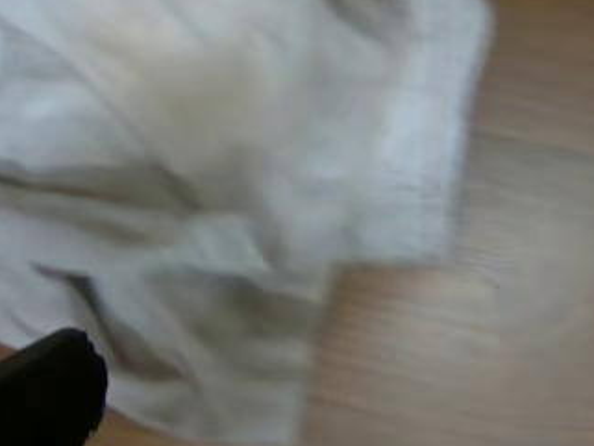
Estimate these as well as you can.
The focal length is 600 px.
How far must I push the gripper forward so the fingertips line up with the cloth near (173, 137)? 170 millimetres
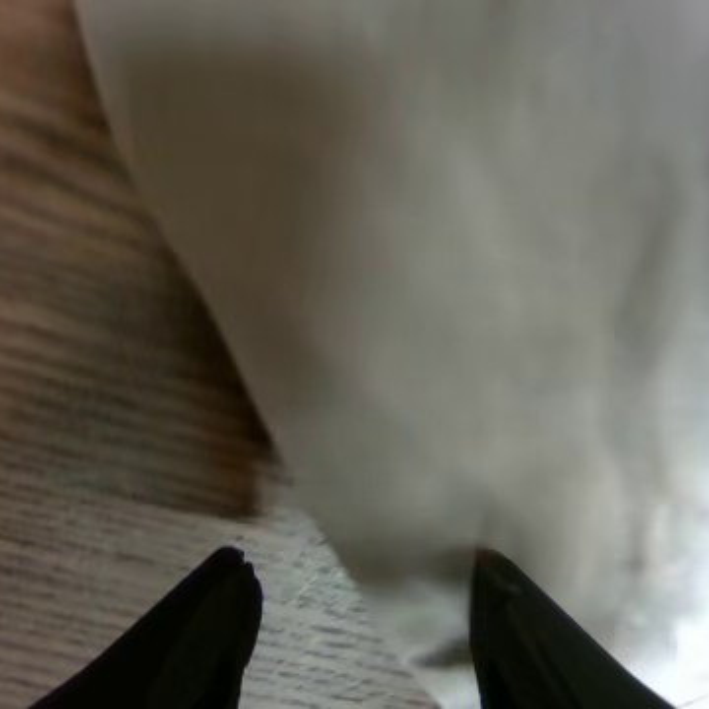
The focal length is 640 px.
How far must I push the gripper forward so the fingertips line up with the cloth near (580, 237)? 29 millimetres
